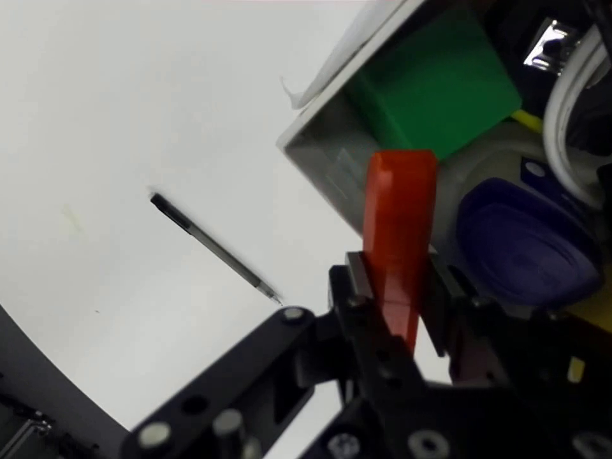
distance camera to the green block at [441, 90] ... 176 millimeters
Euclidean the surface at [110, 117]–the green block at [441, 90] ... 265 millimeters
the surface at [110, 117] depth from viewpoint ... 340 millimeters
